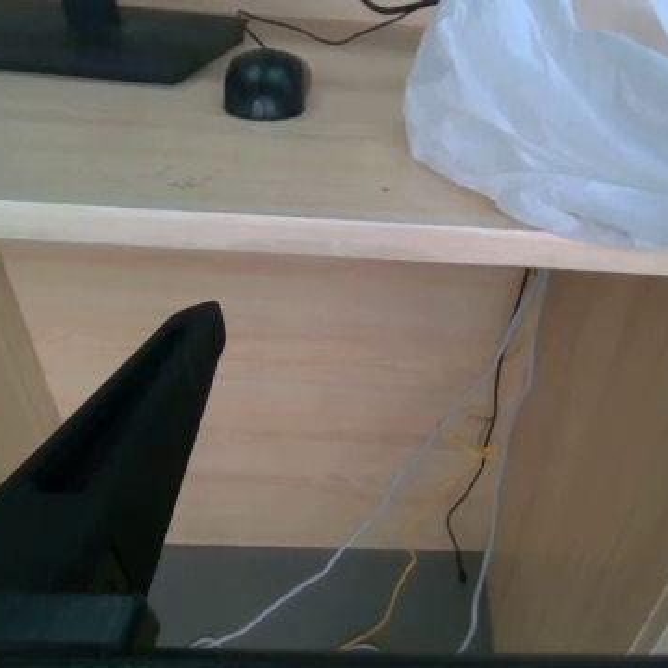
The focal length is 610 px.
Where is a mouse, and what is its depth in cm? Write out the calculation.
Location: (268, 77)
Opposite edges: (225, 84), (308, 84)
Apparent size = 308 - 225 = 83 px
Actual size ≈ 5.1 cm
Depth = focal length · actual size / apparent size = 610 · 5.1 / 83 = 37.5 cm
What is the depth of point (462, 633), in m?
1.030
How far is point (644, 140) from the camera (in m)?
0.231
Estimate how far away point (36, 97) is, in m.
0.370
